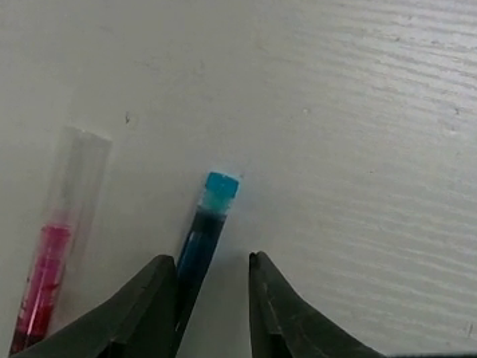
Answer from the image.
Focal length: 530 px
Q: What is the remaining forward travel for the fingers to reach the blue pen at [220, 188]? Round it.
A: 2 cm more.
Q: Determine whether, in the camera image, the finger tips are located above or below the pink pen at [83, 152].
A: In the camera image, the finger tips are below the pink pen at [83, 152].
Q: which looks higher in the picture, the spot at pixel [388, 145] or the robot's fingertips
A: The spot at pixel [388, 145] is higher in the picture.
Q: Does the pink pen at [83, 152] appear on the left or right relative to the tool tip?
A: Left for the pink pen at [83, 152].
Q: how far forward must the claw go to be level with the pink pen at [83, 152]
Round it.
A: 3 cm along the approach axis.
